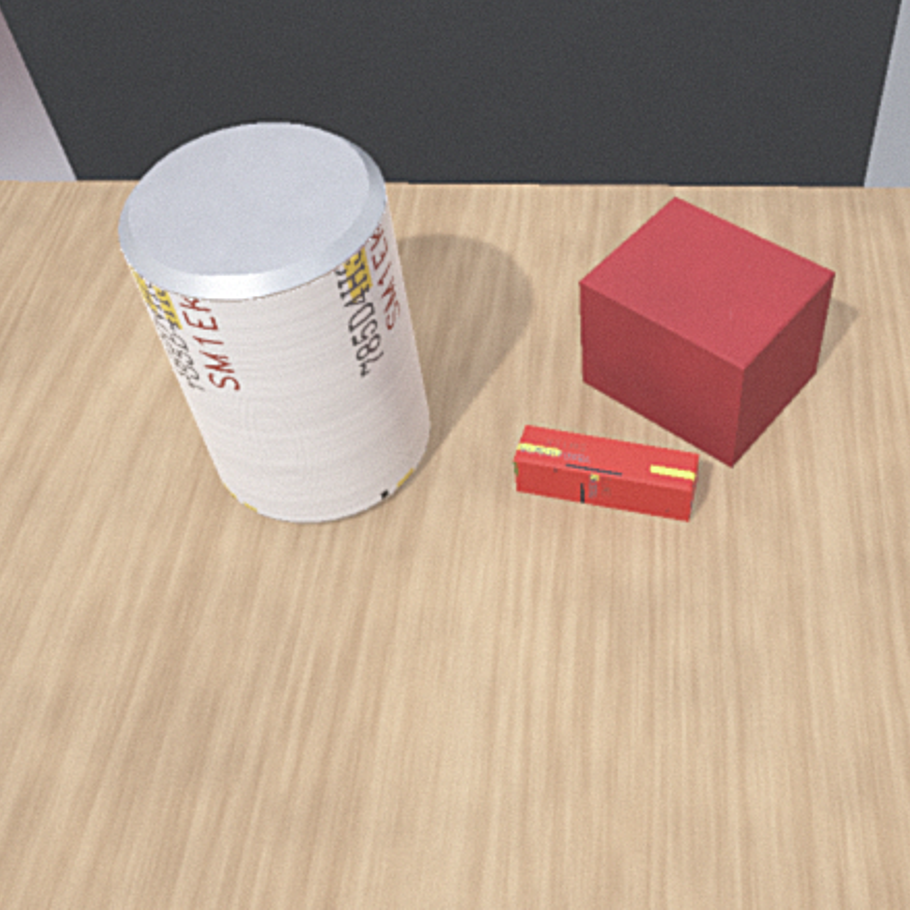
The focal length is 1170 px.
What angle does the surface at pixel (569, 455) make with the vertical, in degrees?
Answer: around 89 degrees
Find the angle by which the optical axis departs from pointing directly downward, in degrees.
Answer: around 39 degrees
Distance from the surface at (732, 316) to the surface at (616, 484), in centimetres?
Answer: around 6.5 cm
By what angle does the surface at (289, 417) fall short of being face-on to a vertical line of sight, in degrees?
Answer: around 90 degrees
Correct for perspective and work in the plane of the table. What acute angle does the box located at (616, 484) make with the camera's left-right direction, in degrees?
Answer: around 17 degrees
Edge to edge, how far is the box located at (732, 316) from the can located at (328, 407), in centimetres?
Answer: around 5.6 cm
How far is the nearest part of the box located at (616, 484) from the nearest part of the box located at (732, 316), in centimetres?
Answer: around 1.3 cm
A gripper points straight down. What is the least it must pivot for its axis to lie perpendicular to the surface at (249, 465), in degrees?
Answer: around 90 degrees
